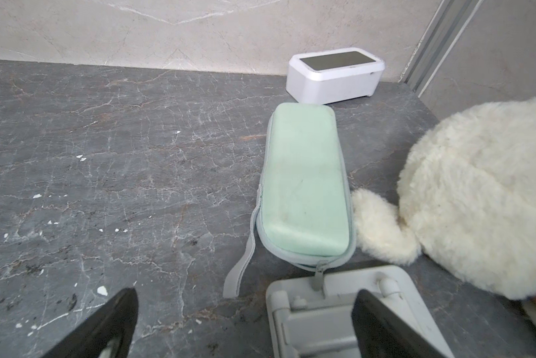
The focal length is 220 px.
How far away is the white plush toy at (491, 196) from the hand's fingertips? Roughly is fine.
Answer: 0.16m
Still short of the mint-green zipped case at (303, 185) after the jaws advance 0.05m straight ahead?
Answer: Yes
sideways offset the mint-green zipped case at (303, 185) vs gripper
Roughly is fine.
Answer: 0.05m to the right
